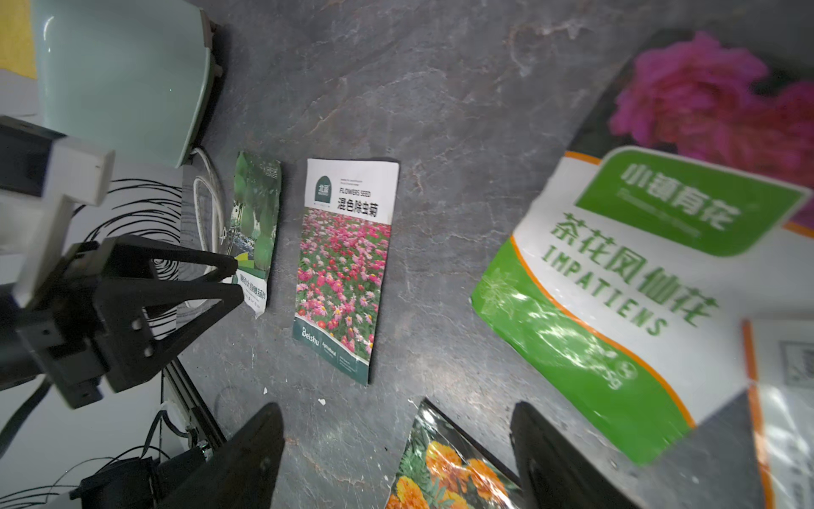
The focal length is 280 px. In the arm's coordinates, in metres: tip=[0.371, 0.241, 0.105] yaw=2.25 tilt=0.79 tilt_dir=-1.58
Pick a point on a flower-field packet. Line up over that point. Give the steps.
Flower-field packet: pixel (349, 188)
Spot straight below the gripper: (498, 345)
Error right in the picture: about -0.126 m
Error up in the picture: about 0.103 m
Picture right, in the arm's axes = (cos(yaw), sin(yaw)) = (cos(2.25), sin(2.25)) = (-0.628, 0.778)
Picture up, in the arm's axes = (-sin(yaw), cos(yaw)) = (-0.778, -0.628)
Move = error right * picture right + error up * picture up = -0.126 * (-0.628, 0.778) + 0.103 * (-0.778, -0.628) = (-0.001, -0.163) m
Goal = tip + move = (0.371, 0.241) + (-0.001, -0.163) = (0.370, 0.078) m
Length of the move = sqrt((-0.001)^2 + (-0.163)^2) = 0.163 m
Lined up to begin with (within 0.02 m)? 0.163 >= 0.02, so no
